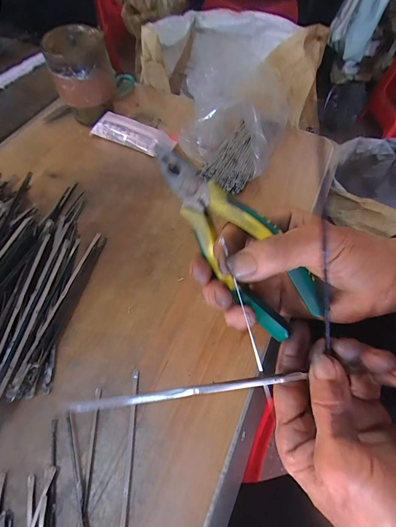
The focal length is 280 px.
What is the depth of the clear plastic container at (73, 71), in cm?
41.7
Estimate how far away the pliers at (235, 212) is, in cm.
19.2
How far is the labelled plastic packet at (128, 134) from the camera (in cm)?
43.3
